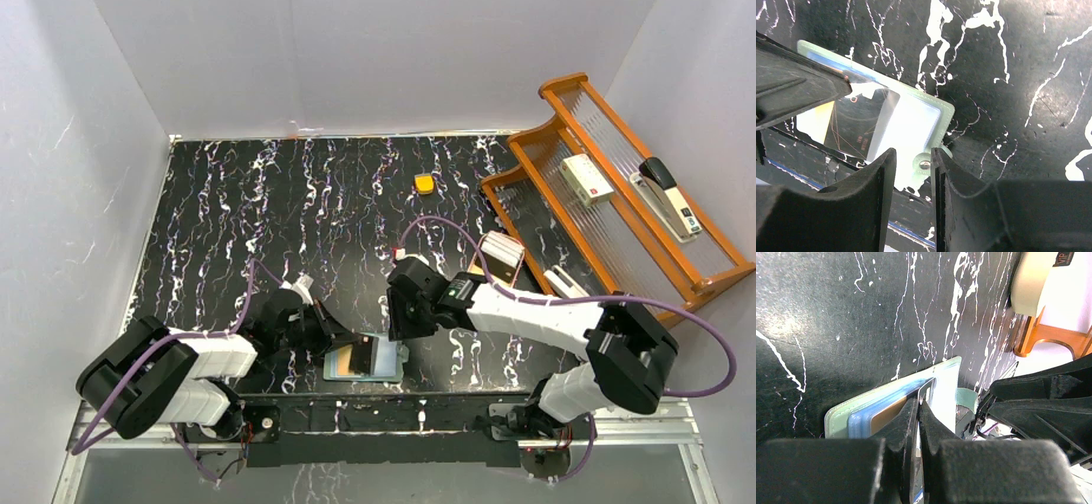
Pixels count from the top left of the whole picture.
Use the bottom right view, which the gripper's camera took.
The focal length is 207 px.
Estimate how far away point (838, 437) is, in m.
0.11
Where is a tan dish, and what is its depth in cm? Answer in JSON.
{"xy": [1029, 277], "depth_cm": 27.3}
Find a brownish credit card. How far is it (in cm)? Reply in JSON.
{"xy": [884, 416], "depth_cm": 13.0}
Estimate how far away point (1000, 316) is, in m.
0.31
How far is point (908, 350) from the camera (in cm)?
13.8
